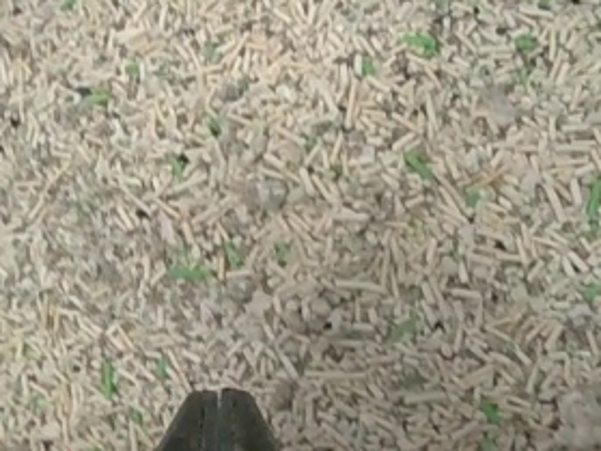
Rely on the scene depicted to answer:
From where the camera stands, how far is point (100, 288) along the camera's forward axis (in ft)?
0.75

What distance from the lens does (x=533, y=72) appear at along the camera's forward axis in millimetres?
218

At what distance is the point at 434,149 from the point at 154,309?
0.08 metres

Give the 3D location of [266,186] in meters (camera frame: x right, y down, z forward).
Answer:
(-0.009, -0.010, 0.219)

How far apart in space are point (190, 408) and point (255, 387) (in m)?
0.09

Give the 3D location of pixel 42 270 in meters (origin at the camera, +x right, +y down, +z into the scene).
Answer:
(-0.073, 0.013, 0.235)

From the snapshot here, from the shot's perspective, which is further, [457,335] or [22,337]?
[22,337]

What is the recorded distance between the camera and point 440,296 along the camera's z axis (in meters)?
0.21

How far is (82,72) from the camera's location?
0.796ft

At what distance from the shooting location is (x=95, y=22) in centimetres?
24.6

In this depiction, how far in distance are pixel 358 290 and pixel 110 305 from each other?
0.223ft

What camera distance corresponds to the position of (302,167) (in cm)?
21.9

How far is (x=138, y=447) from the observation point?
0.727ft

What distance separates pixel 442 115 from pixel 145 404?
0.351ft

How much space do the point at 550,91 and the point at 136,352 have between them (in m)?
0.12

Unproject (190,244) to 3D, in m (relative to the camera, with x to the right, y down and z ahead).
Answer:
(-0.029, 0.005, 0.221)

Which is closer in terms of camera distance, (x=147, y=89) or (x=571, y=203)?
(x=571, y=203)

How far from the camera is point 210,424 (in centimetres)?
12.1

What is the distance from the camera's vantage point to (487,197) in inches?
8.29

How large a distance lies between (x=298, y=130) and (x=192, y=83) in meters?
0.03
